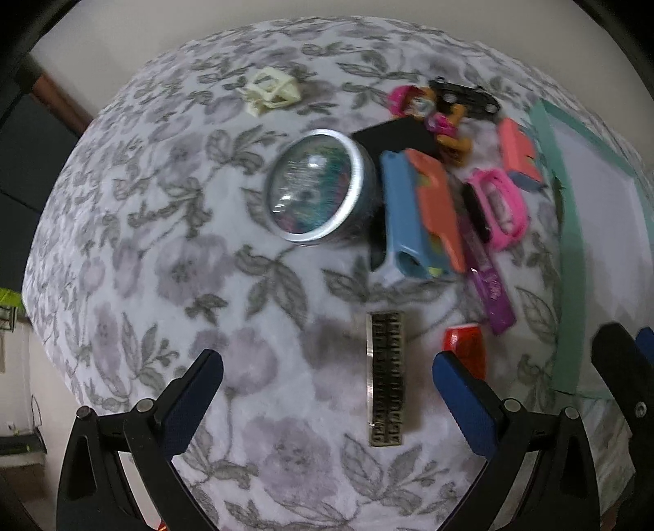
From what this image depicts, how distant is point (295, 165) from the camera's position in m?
0.136

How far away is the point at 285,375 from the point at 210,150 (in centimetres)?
20.2

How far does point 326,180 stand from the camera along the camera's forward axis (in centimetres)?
12.7

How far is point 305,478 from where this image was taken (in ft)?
0.425

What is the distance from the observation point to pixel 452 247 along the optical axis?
0.357ft

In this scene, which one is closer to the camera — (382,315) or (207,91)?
(382,315)

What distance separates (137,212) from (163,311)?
113 millimetres

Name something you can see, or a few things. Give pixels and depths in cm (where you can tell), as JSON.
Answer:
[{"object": "blue-orange case", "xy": [420, 213], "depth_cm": 10.8}, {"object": "red glue stick", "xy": [465, 346], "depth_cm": 12.0}, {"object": "pink band", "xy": [499, 209]}, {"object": "gold patterned bar", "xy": [386, 376], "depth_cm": 12.7}, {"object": "purple tube", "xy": [489, 286], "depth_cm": 13.3}, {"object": "round tin", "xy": [317, 188], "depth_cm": 12.9}]

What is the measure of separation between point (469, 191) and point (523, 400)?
154 mm

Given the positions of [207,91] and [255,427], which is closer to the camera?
[255,427]

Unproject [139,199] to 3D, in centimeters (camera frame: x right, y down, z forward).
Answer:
(-19.0, -8.3, 19.5)

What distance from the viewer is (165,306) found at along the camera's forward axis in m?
0.166

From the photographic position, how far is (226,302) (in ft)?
0.527

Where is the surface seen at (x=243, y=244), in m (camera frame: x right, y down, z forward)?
(-0.058, -0.025, 0.168)

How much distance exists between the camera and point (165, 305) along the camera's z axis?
0.545 ft

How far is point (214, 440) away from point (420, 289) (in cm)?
17.6

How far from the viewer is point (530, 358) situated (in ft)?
0.418

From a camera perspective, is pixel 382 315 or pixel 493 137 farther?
pixel 493 137
